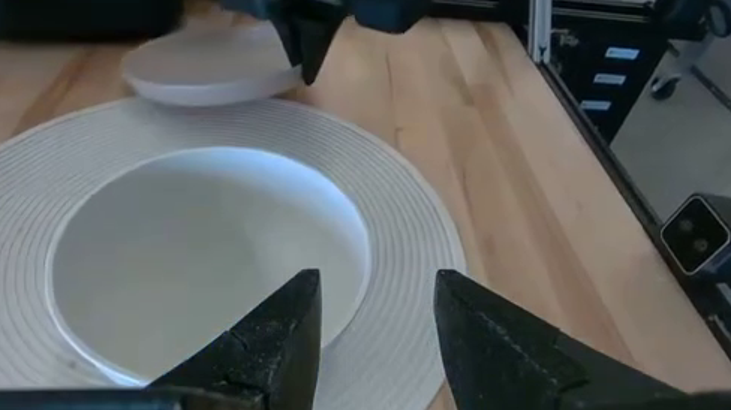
Locate the bowl and estimate the distance from the camera (mm). -> <211, 261>, 287 mm
Which object, pixel <598, 308> or pixel <280, 356>, has more distance to the camera? -> pixel <598, 308>
